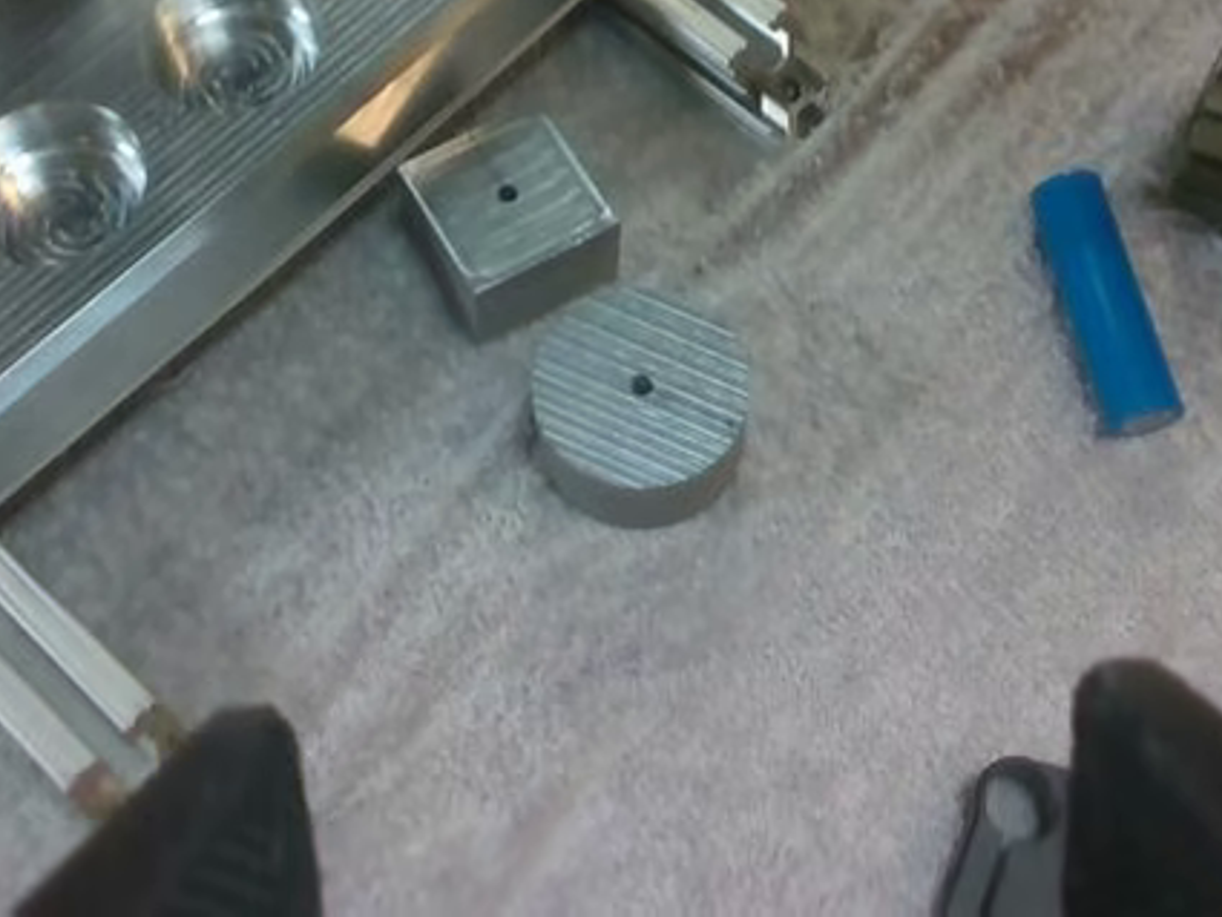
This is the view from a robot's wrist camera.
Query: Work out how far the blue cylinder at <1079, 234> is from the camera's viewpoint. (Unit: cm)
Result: approx. 42.4cm
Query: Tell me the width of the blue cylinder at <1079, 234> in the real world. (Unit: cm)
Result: approx. 1.8cm
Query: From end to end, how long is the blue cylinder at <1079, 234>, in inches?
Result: approx. 2.6in
